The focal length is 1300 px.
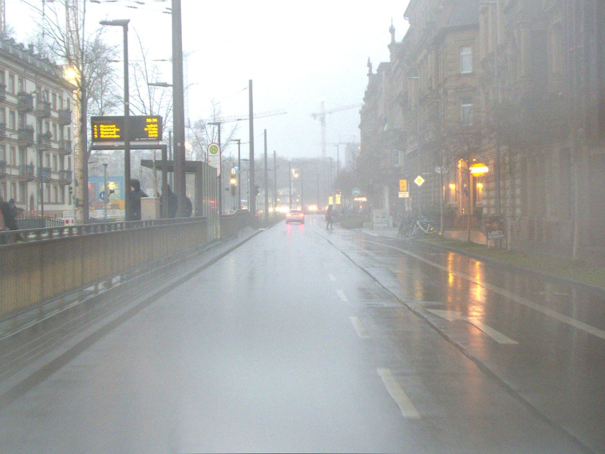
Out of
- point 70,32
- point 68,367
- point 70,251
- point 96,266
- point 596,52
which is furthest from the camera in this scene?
point 596,52

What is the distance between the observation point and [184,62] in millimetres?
36538

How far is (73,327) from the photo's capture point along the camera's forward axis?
1488 centimetres

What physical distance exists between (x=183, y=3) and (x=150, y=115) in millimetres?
4720

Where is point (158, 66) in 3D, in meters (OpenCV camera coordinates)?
(-3.70, -4.11, 33.23)

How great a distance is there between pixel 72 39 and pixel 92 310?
6.66m

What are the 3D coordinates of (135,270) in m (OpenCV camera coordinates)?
(-2.83, 0.73, 21.87)

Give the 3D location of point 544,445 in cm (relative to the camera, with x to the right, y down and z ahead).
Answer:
(157, 141, 843)

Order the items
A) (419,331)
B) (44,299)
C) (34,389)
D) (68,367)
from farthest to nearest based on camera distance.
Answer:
(419,331) → (44,299) → (68,367) → (34,389)

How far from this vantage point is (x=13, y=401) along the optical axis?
9.79 metres

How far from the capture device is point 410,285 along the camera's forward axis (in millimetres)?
72935

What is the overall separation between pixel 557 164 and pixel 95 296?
113ft

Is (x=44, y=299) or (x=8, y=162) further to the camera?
(x=8, y=162)

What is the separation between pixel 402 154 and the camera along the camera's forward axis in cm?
7107

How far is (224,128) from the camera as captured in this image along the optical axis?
53.5 metres

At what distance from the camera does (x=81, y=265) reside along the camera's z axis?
53.8 ft

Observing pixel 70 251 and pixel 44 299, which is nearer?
pixel 44 299

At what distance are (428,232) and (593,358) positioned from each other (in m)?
20.1

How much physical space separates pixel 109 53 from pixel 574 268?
14242 millimetres

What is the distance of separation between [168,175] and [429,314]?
3938 centimetres

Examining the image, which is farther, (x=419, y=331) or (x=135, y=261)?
(x=419, y=331)

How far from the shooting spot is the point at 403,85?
232ft

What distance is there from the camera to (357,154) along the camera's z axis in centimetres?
7293
